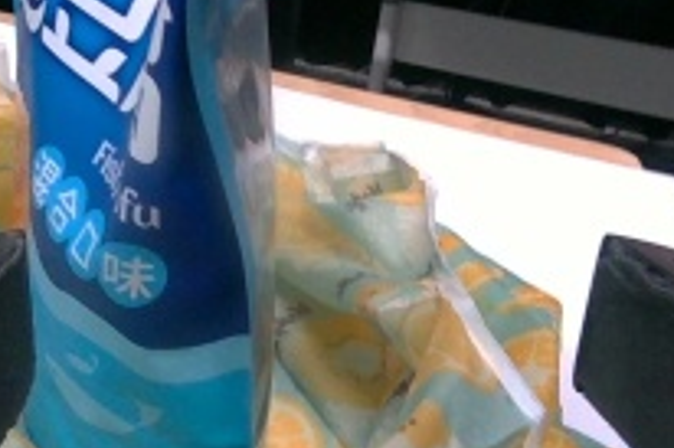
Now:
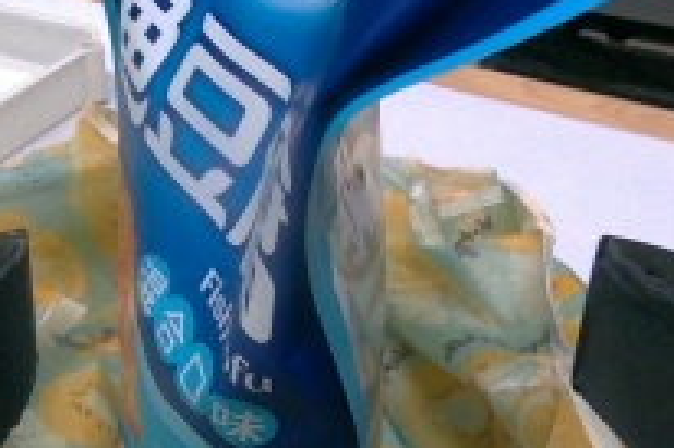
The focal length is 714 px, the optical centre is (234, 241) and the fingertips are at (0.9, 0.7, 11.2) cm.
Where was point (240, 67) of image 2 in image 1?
out of view
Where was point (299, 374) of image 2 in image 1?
[188, 205]
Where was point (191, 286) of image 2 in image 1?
[84, 163]
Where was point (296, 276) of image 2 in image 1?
[179, 81]
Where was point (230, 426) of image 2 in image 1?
[120, 281]
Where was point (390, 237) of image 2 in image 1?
[285, 203]
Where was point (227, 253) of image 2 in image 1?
[120, 121]
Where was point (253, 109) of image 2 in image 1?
out of view
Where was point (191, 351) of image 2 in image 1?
[83, 221]
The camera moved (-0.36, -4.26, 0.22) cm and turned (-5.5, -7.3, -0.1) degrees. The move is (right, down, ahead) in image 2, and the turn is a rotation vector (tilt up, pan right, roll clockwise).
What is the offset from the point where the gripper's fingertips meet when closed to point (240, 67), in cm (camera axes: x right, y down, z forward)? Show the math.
Match in image 1: out of view, so can't triangulate
Estimated depth ≈ 13.0 cm
Right of the camera = (x - centre x) * depth / focal length = (240 - 234) * 13.0 / 714 = 0.1 cm
Down from the camera = (y - centre y) * depth / focal length = (67 - 241) * 13.0 / 714 = -3.2 cm
Offset = (right, down, depth) - fingertips = (0.1, -3.2, 13.0) - (0.9, 0.7, 11.2) = (-0.8, -3.9, 1.8) cm
Is that point where the fingertips would close? no
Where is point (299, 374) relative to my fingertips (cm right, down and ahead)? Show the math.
Match in image 1: (188, 205)
Lens distortion: small
With the camera's turn undone = (188, 205) rotated by (5.5, 7.3, 0.1) degrees = (279, 136)
Parallax in y = 136 - 374 = -238 px
Pixels from centre = 136 - 241 = -105 px
Depth = (focal length * move down - pixels from centre * move ahead) / parallax = (714 * (-4.26) - (-105) * 0.22) / (-238) = (-3041.64 - (-23.1)) / (-238) = -3018.54 / (-238) = 12.7 cm
Right of the camera = (x - centre x) * depth / focal length = (299 - 234) * 12.7 / 714 = 1.2 cm
Down from the camera = (y - centre y) * depth / focal length = (374 - 241) * 12.7 / 714 = 2.4 cm
Offset = (right, down, depth) - fingertips = (1.2, 2.4, 12.7) - (0.9, 0.7, 11.2) = (0.3, 1.7, 1.5) cm
Is that point where the fingertips would close? no
